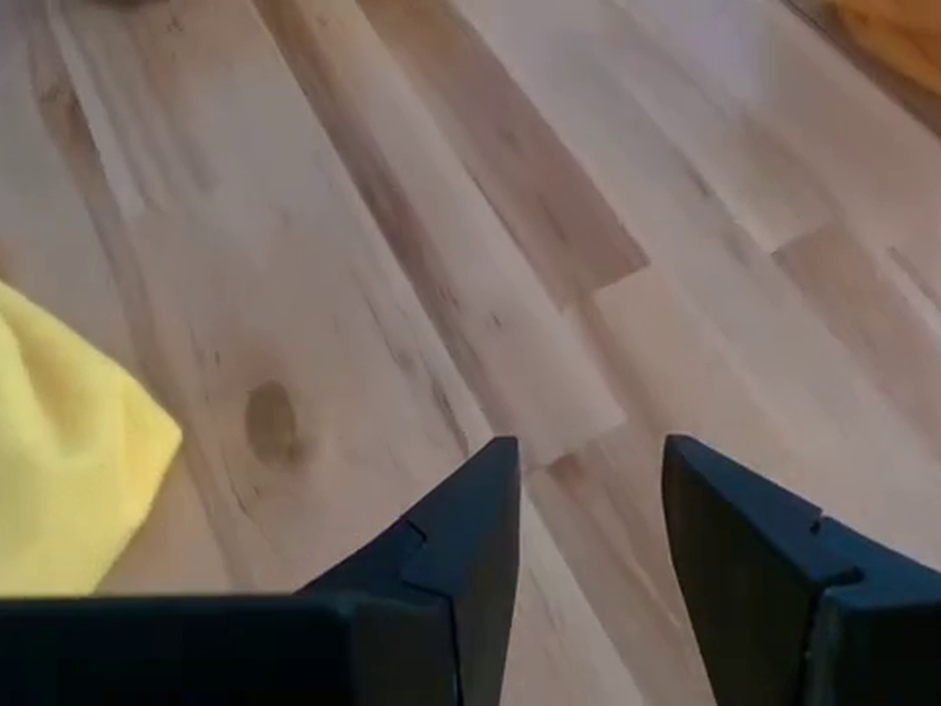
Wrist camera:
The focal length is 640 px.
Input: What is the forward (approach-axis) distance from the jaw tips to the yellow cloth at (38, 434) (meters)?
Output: Approx. 0.059 meters.
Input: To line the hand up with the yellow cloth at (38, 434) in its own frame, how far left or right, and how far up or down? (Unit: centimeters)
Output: Left 14.9 centimeters, down 2.6 centimeters.
